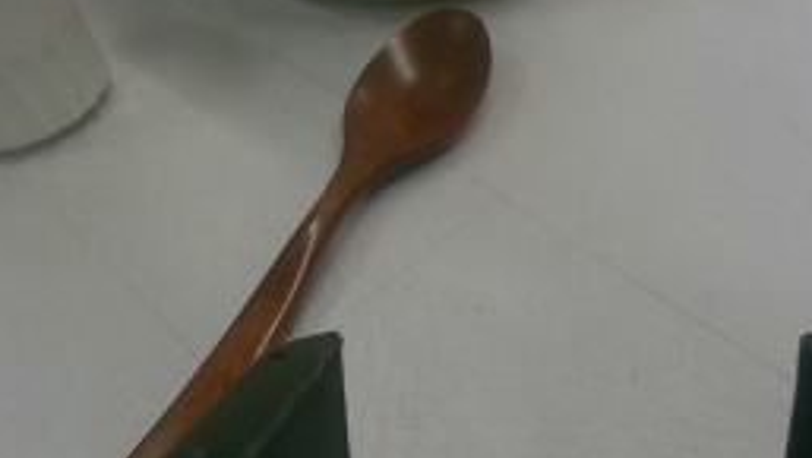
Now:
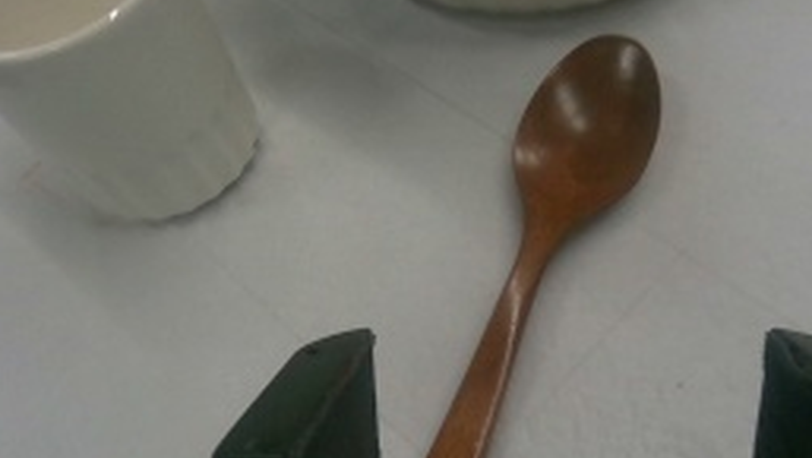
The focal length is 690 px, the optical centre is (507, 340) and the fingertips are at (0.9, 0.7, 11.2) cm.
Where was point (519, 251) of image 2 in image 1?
[331, 180]
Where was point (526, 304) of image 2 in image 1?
[329, 226]
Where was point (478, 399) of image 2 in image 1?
[265, 310]
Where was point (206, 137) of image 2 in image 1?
[38, 65]
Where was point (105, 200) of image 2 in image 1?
out of view
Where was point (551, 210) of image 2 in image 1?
[370, 147]
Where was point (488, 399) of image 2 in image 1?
[275, 310]
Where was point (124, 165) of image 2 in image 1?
out of view
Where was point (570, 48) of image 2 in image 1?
[413, 19]
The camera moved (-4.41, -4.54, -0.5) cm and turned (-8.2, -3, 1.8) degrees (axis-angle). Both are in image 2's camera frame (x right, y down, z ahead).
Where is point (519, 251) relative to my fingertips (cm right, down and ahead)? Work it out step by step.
Match in image 1: (331, 180)
Lens distortion: small
With the camera's turn undone = (331, 180) rotated by (8.2, 3, -1.8) degrees = (356, 80)
Shift in y = 80 − 251 = -171 px
Pixels from centre = 80 − 340 = -260 px
Depth = (focal length × move down − pixels from centre × move ahead) / shift = (690 × (-4.54) − (-260) × (-0.5)) / (-171) = (-3132.6 − 130) / (-171) = -3262.6 / (-171) = 19.1 cm
Right of the camera = (x − centre x) × depth / focal length = (519 − 507) × 19.1 / 690 = 0.3 cm
Down from the camera = (y − centre y) × depth / focal length = (251 − 340) × 19.1 / 690 = -2.5 cm
Offset = (right, down, depth) − fingertips = (0.3, -2.5, 19.1) − (0.9, 0.7, 11.2) = (-0.6, -3.2, 7.9) cm
Between the fingers? no
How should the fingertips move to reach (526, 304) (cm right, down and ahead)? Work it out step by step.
Match in image 1: (329, 226)
Lens distortion: small
With the camera's turn undone = (329, 226) rotated by (8.2, 3, -1.8) degrees = (357, 129)
Shift in y = 129 − 304 = -175 px
Pixels from centre = 129 − 340 = -211 px
Depth = (focal length × move down − pixels from centre × move ahead) / shift = (690 × (-4.54) − (-211) × (-0.5)) / (-175) = (-3132.6 − 105.5) / (-175) = -3238.1 / (-175) = 18.5 cm
Right of the camera = (x − centre x) × depth / focal length = (526 − 507) × 18.5 / 690 = 0.5 cm
Down from the camera = (y − centre y) × depth / focal length = (304 − 340) × 18.5 / 690 = -1.0 cm
Offset = (right, down, depth) − fingertips = (0.5, -1.0, 18.5) − (0.9, 0.7, 11.2) = (-0.4, -1.7, 7.3) cm
Between the fingers? no
